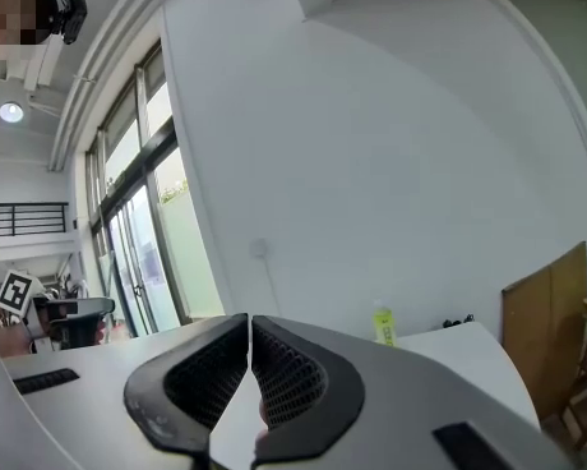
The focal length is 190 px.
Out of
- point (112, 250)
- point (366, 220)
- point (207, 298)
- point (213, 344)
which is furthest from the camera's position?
point (112, 250)

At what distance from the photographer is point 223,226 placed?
3.334 feet

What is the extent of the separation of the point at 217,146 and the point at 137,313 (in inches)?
83.53

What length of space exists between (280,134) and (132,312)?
2526 millimetres

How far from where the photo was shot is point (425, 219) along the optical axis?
0.721m

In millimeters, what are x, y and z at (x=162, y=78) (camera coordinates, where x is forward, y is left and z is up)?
(1625, 1560, 2001)

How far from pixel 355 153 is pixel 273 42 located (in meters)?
0.854

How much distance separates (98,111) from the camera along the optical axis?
76.33 inches

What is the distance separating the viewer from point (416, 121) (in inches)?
27.18

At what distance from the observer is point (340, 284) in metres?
0.845

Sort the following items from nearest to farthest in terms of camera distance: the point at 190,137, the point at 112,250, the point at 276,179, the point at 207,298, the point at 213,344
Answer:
the point at 213,344
the point at 276,179
the point at 190,137
the point at 207,298
the point at 112,250

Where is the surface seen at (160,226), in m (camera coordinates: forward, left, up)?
(1.518, 1.228, 0.062)

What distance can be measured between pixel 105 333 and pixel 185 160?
1164 millimetres

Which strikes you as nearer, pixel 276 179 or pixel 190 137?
pixel 276 179

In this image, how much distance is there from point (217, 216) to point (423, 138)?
1059 mm

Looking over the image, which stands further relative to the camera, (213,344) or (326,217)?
(326,217)

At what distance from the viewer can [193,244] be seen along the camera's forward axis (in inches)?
55.67

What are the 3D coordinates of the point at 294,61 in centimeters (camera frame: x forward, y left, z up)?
(81.6, -4.9, 91.0)

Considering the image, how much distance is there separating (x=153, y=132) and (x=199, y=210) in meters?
1.528

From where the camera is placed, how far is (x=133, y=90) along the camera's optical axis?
1.904 meters

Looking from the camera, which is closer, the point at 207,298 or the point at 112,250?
the point at 207,298

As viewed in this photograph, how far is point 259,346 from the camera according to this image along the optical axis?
0.096 m

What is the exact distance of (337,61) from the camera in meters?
0.752
